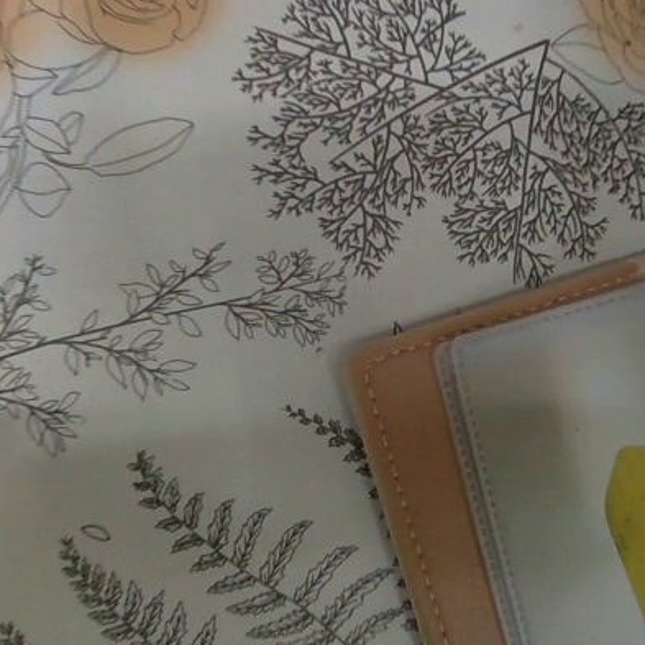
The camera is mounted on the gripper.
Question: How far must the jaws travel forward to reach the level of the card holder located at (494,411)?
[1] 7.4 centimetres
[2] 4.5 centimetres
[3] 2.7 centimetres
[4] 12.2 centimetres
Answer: 3

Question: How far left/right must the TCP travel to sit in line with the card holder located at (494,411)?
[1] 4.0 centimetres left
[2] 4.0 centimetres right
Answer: 2

